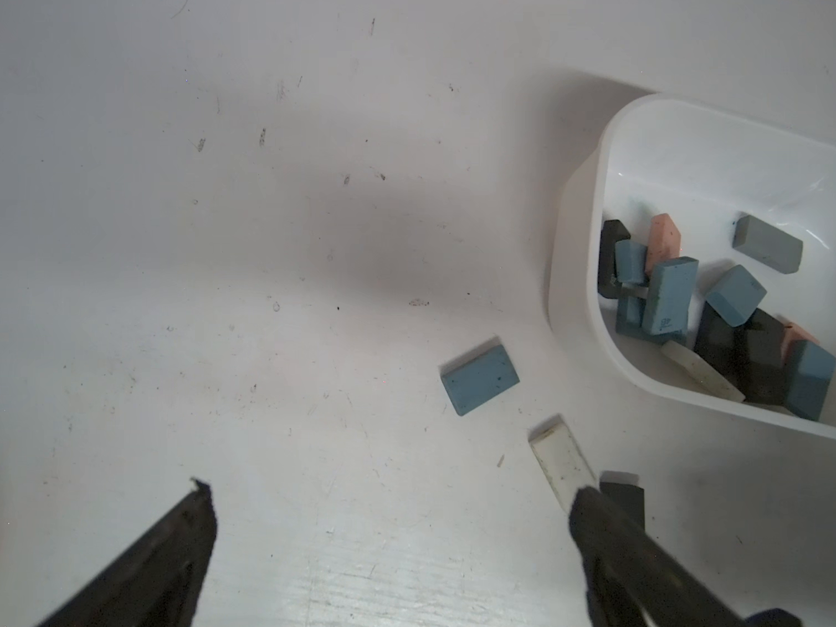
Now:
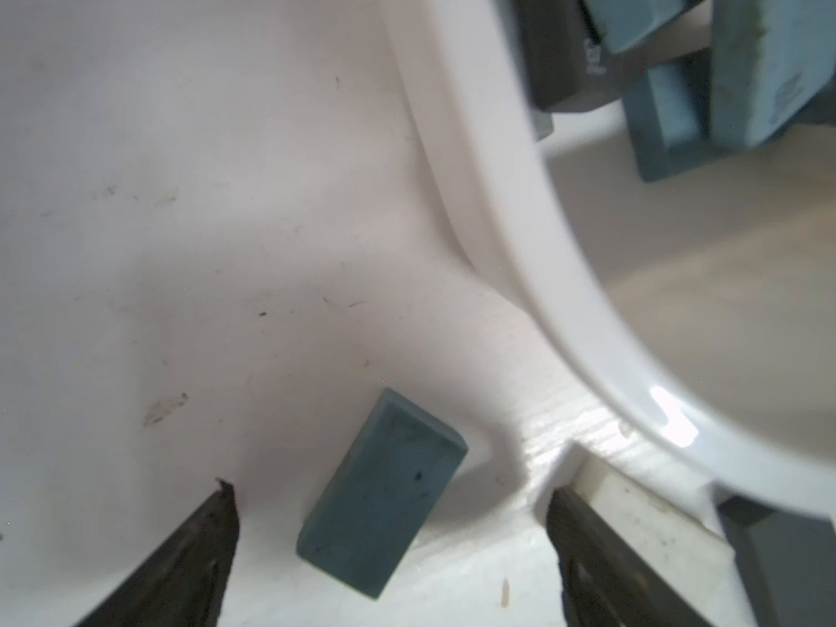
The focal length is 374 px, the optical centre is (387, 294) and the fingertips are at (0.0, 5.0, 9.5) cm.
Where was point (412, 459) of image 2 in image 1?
[500, 371]
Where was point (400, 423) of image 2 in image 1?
[502, 354]
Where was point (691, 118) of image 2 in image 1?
[637, 317]
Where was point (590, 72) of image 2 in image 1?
[611, 283]
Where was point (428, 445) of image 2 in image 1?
[508, 369]
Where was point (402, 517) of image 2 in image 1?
[486, 390]
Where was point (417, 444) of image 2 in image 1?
[504, 366]
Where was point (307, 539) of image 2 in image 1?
[447, 374]
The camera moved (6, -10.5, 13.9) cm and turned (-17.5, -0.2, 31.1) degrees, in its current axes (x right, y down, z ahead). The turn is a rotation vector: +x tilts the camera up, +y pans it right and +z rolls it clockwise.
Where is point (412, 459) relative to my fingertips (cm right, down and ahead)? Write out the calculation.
Same point in image 1: (500, 371)
Lens distortion: small
With the camera's turn undone = (500, 371) rotated by (17.5, 0.2, -31.1) degrees = (496, 191)
Parallax in y = 191 − 459 = -268 px
Pixels from centre = 191 − 294 = -103 px
Depth = (focal length × move down − pixels from centre × move ahead) / parallax = (374 × (-10.5) − (-103) × 13.9) / (-268) = (-3927 − (-1431.7)) / (-268) = -2495.3 / (-268) = 9.3 cm
Right of the camera ≈ 0.6 cm
Down from the camera ≈ 3.9 cm
Offset = (right, down, depth) − fingertips = (0.6, 3.9, 9.3) − (0.0, 5.0, 9.5) = (0.6, -1.1, -0.2) cm
Would closing now pinch that exact spot? maybe
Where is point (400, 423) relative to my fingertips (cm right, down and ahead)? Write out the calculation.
Same point in image 1: (502, 354)
Lens distortion: small
With the camera's turn undone = (502, 354) rotated by (17.5, 0.2, -31.1) degrees = (490, 174)
Parallax in y = 174 − 423 = -249 px
Pixels from centre = 174 − 294 = -120 px
Depth = (focal length × move down − pixels from centre × move ahead) / parallax = (374 × (-10.5) − (-120) × 13.9) / (-249) = (-3927 − (-1668)) / (-249) = -2259 / (-249) = 9.1 cm
Right of the camera = (x − centre x) × depth / focal length = (400 − 387) × 9.1 / 374 = 0.3 cm
Down from the camera = (y − centre y) × depth / focal length = (423 − 294) × 9.1 / 374 = 3.1 cm
Offset = (right, down, depth) − fingertips = (0.3, 3.1, 9.1) − (0.0, 5.0, 9.5) = (0.3, -1.9, -0.4) cm
Would closing now pinch that exact spot? no
